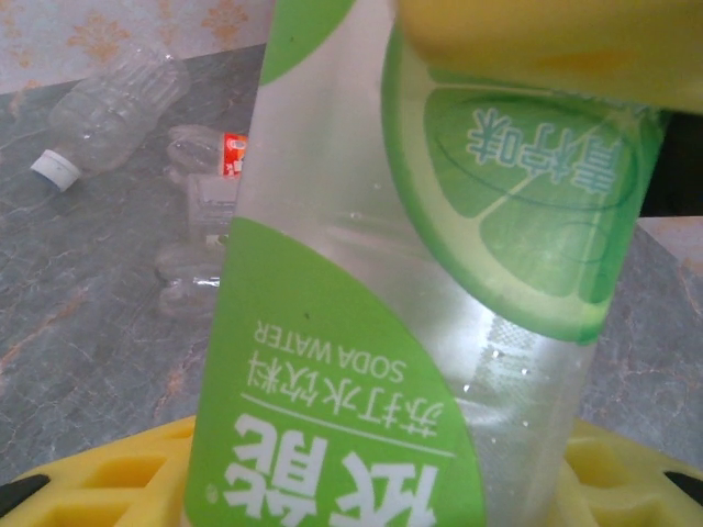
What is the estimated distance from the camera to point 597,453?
0.067 metres

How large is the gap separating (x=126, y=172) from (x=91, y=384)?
20.0cm

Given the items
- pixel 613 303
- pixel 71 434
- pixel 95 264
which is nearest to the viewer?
pixel 71 434

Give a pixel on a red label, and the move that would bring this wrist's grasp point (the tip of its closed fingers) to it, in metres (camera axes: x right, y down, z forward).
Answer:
(234, 154), offset (-0.098, -0.130, 0.279)

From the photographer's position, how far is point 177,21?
475 millimetres

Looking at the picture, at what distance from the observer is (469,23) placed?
4.5cm

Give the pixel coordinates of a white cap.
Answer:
(56, 169)

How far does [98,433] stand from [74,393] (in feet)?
0.109

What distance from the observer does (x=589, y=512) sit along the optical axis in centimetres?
5.4

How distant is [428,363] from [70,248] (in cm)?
37.9

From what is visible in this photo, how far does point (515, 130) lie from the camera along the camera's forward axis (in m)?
0.046

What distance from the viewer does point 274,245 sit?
0.164 feet

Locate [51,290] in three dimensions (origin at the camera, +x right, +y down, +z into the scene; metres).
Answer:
(-0.224, 0.020, 0.325)

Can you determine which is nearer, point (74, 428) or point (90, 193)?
point (74, 428)

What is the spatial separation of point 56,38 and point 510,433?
529 millimetres

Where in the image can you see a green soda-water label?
[331, 417]

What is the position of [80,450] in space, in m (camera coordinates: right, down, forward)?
(-0.171, 0.120, 0.275)

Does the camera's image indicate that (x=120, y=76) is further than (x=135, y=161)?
No

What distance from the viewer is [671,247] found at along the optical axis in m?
0.549

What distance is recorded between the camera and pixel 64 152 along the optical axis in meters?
0.356
